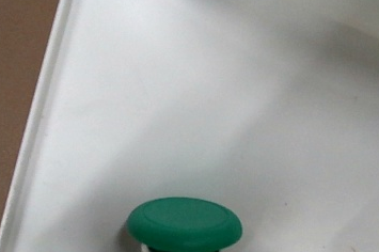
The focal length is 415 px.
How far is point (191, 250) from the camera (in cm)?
13.6
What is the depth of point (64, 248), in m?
0.17
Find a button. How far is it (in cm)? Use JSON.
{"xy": [185, 227], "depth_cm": 13.9}
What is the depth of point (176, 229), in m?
0.14
